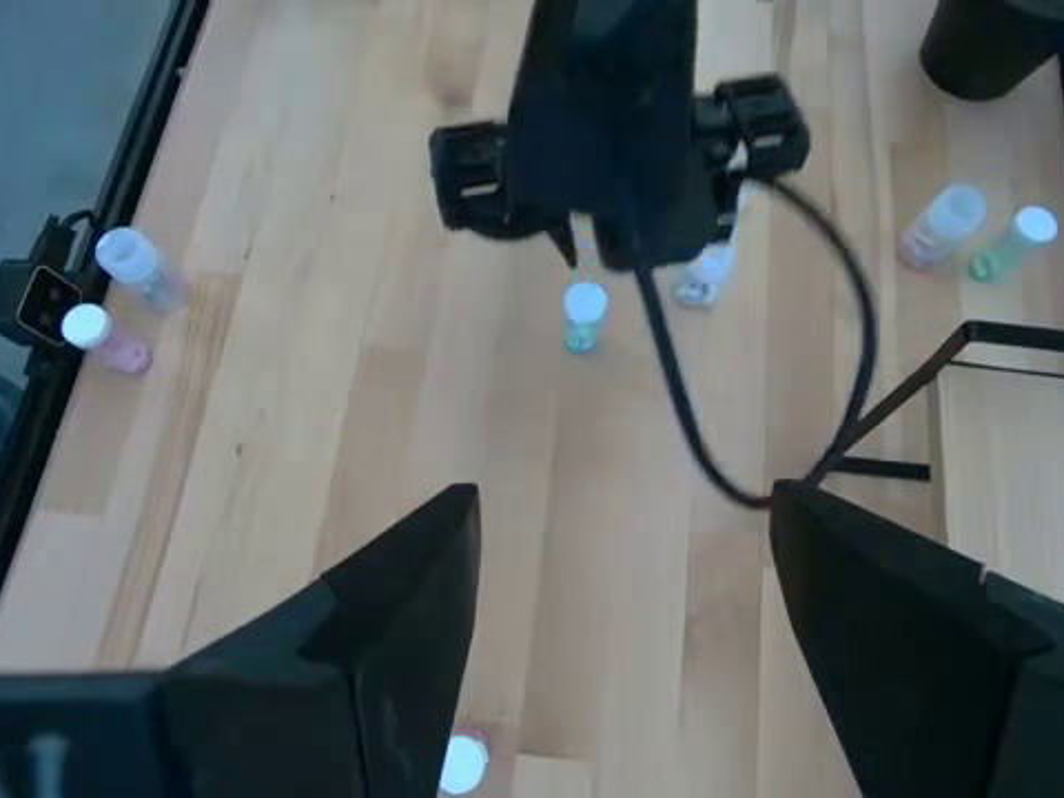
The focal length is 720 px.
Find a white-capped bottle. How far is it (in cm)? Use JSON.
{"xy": [129, 256], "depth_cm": 45.1}
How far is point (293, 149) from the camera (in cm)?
55.1
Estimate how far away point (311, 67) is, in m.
0.58
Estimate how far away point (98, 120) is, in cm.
152.7
